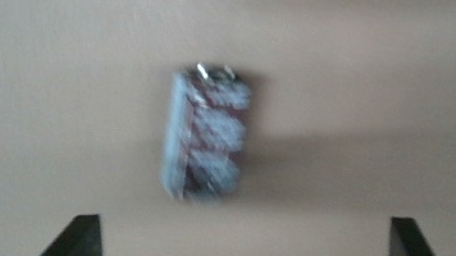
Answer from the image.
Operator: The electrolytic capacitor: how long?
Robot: 5.2 centimetres
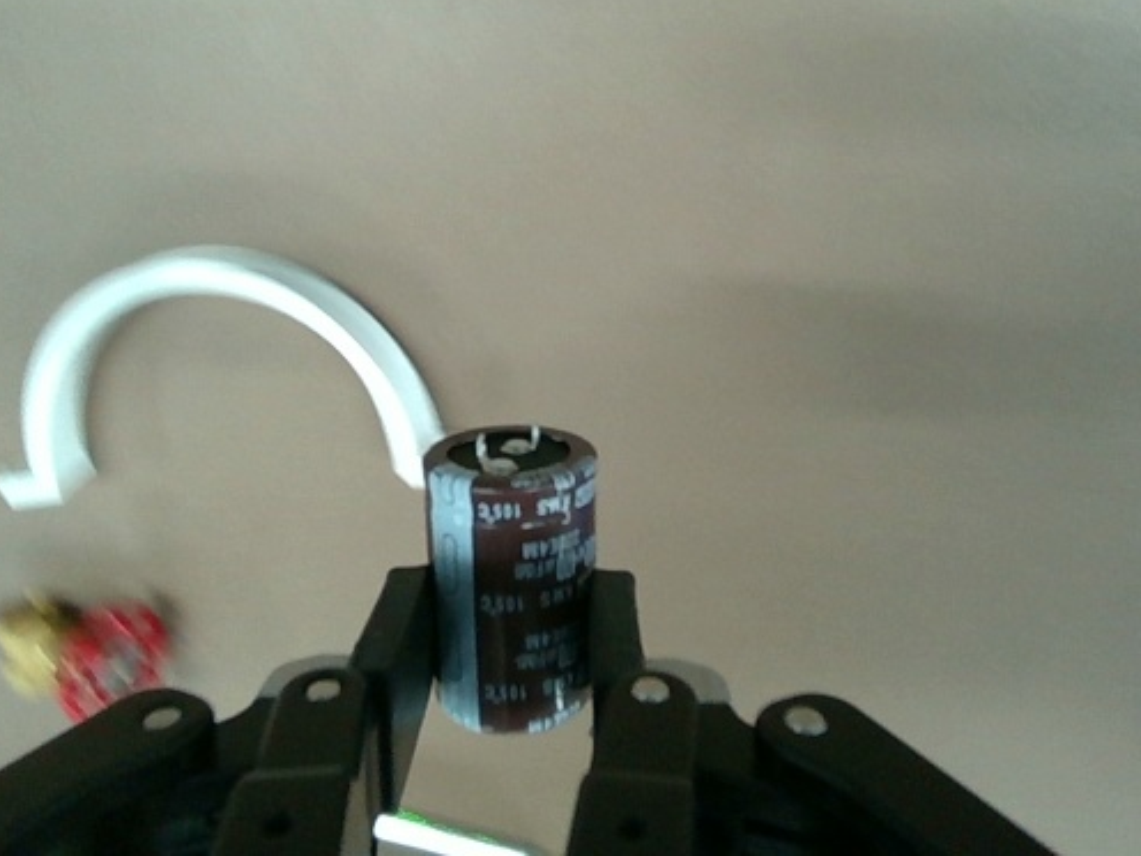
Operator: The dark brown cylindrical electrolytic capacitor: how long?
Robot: 5.1 centimetres
